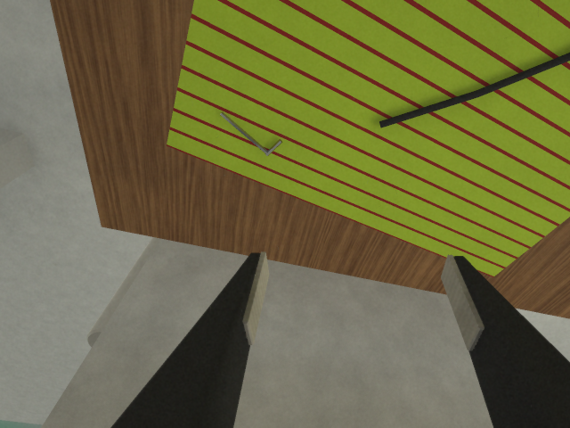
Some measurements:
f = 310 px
Query: The point at (536, 297) — depth, in cm?
Result: Approximately 37.2 centimeters
Query: The point at (47, 200) — depth, in cm?
Result: Approximately 161.1 centimeters
Query: The hex key at (250, 137) — depth, in cm?
Result: Approximately 28.2 centimeters
Query: The point at (161, 62) — depth, in cm?
Result: Approximately 25.6 centimeters
Query: The point at (260, 7) — depth, in cm?
Result: Approximately 22.3 centimeters
Query: The point at (396, 218) — depth, in cm?
Result: Approximately 32.0 centimeters
